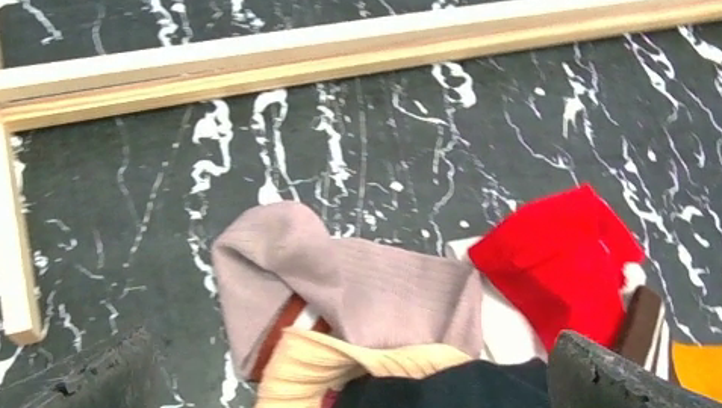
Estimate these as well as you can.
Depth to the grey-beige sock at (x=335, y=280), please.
That's 34.5 cm.
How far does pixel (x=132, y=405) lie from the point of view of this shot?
13.1 cm, roughly.
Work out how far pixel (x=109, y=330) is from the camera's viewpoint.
Looks like 35.0 cm.
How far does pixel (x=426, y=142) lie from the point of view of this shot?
Around 43.9 cm.
